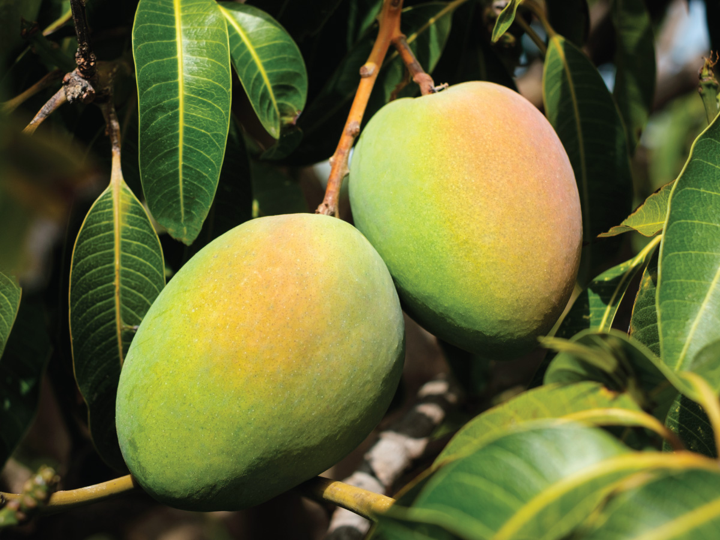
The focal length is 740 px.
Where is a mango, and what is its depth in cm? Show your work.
Position in the image: (260, 363)
Endpoints: (146, 490), (368, 244)
Apparent span = √((368 − 146)² + (490 − 244)²) = 331 px
True span ≈ 10.2 cm
Distance from the camera = focal length × true span ÷ apparent span = 740 × 10.2 ÷ 331 = 22.8 cm
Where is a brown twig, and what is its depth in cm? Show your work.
Position in the image: (413, 65)
Endpoints: (395, 36), (431, 93)
Apparent span = √((431 − 395)² + (93 − 36)²) = 67 px
True span ≈ 2.7 cm
Distance from the camera = focal length × true span ÷ apparent span = 740 × 2.7 ÷ 67 = 29.8 cm
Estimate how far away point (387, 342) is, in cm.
23.9
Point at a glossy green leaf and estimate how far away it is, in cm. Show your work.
Position in the image: (111, 301)
Endpoints: (100, 454), (122, 180)
Apparent span = √((122 − 100)² + (454 − 180)²) = 275 px
True span ≈ 10.3 cm
Distance from the camera = focal length × true span ÷ apparent span = 740 × 10.3 ÷ 275 = 27.7 cm
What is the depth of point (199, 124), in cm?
25.9
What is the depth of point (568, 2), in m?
0.39
